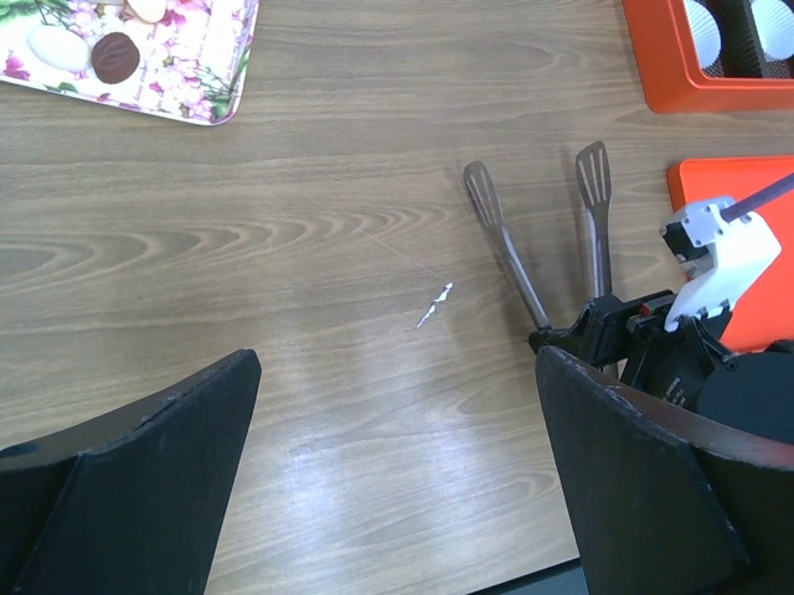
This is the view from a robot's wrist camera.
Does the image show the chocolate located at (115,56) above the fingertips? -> Yes
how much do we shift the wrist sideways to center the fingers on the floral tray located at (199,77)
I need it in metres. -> 0.148 m to the left
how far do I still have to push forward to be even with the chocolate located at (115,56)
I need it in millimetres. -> Around 273 mm
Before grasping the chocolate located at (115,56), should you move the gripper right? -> No
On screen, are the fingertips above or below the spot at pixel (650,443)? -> Above
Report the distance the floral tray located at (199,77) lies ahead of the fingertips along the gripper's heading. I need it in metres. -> Around 0.277 m
